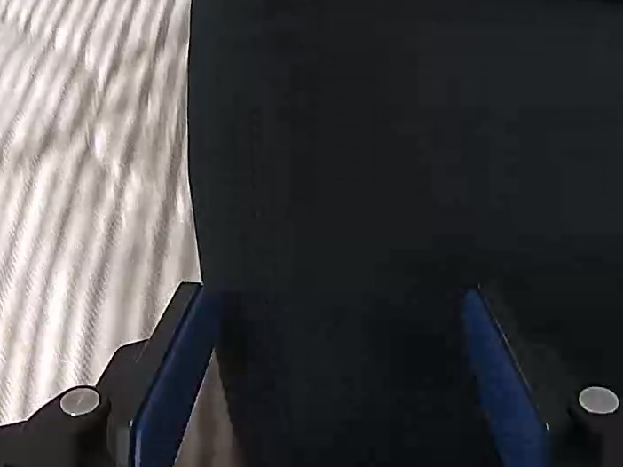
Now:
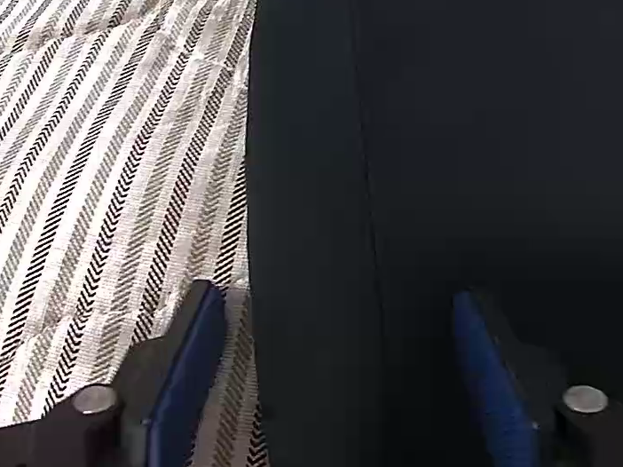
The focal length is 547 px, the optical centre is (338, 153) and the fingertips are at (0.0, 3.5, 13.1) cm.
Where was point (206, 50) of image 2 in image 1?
[143, 175]
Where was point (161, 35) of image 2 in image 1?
[95, 163]
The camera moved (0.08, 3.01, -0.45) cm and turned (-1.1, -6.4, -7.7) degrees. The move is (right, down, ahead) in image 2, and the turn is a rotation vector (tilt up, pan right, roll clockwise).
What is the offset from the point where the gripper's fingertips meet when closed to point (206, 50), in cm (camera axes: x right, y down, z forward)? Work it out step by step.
Same point in image 1: (143, 175)
Lens distortion: small
With the camera's turn undone = (143, 175) rotated by (1.1, 6.4, 7.7) degrees = (209, 143)
Parallax in y = 143 - 50 = 93 px
Pixels from centre = 143 - 153 = -10 px
Depth = (focal length × move down - pixels from centre × move ahead) / parallax = (547 × 3.01 - (-10) × (-0.45)) / 93 = (1646.47 - 4.5) / 93 = 1641.97 / 93 = 17.7 cm
Right of the camera ≈ -4.4 cm
Down from the camera ≈ -3.5 cm
Offset = (right, down, depth) - fingertips = (-4.4, -3.5, 17.7) - (0.0, 3.5, 13.1) = (-4.4, -7.0, 4.6) cm
Is that point where the fingertips would close? no
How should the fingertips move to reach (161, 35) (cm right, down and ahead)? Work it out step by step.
Same point in image 1: (95, 163)
Lens distortion: significant, but it mostly cancels in the depth
With the camera's turn undone = (95, 163) rotated by (1.1, 6.4, 7.7) degrees = (166, 125)
Parallax in y = 125 - 35 = 90 px
Pixels from centre = 125 - 153 = -28 px
Depth = (focal length × move down - pixels from centre × move ahead) / parallax = (547 × 3.01 - (-28) × (-0.45)) / 90 = (1646.47 - 12.6) / 90 = 1633.87 / 90 = 18.2 cm
Right of the camera ≈ -6.2 cm
Down from the camera ≈ -4.1 cm
Offset = (right, down, depth) - fingertips = (-6.2, -4.1, 18.2) - (0.0, 3.5, 13.1) = (-6.2, -7.6, 5.1) cm
Is that point where the fingertips would close? no
